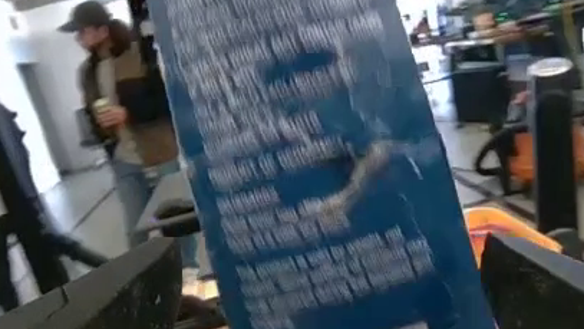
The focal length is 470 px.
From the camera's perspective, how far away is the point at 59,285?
710 millimetres

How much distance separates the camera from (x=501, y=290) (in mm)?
100

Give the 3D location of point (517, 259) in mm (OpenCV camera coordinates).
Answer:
(46, 19, 94)

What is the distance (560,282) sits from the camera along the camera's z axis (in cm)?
8.1

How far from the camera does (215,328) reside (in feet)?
2.517

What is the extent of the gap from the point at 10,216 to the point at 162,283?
0.697 meters

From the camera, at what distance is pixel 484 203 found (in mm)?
2931

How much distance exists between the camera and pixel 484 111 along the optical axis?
465.4cm

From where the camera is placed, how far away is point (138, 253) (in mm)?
90

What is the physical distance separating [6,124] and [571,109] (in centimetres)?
155.2

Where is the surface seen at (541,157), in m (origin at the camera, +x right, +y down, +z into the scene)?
(0.829, -0.023, 1.530)

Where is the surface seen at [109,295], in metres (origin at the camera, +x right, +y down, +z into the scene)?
(-0.028, 0.020, 0.072)

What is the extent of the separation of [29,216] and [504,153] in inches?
113.94

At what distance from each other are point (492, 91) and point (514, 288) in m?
4.949

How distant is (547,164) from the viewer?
1528 mm

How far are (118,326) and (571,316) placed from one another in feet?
0.249

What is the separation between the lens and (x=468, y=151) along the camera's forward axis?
3.902 m
